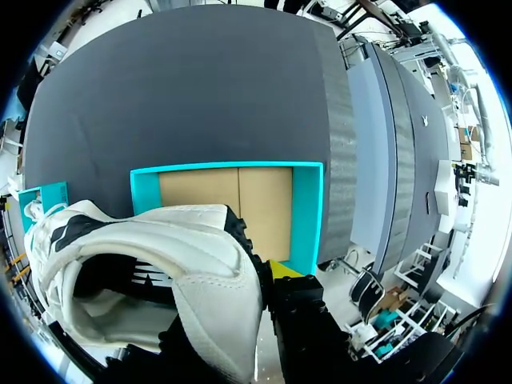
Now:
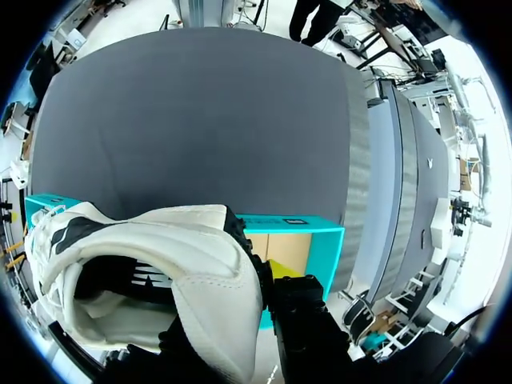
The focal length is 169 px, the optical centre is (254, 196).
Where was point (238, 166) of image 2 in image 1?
[200, 117]
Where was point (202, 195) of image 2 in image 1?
[166, 151]
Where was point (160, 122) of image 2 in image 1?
[128, 93]
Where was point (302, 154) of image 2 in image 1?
[268, 100]
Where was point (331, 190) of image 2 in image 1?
[309, 136]
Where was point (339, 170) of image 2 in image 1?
[316, 115]
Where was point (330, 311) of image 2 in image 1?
[338, 289]
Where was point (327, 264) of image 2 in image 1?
[311, 214]
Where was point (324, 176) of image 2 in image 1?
[298, 120]
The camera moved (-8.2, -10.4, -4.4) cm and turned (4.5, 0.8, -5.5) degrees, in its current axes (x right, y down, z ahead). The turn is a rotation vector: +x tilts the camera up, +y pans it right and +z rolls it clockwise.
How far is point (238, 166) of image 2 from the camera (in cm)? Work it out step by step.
In image 1: (200, 117)
Lens distortion: too large to triangulate
Depth by eye ≈ 44.0 cm
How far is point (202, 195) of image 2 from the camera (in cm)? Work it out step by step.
In image 1: (166, 151)
Lens distortion: too large to triangulate
Depth by eye ≈ 42.8 cm
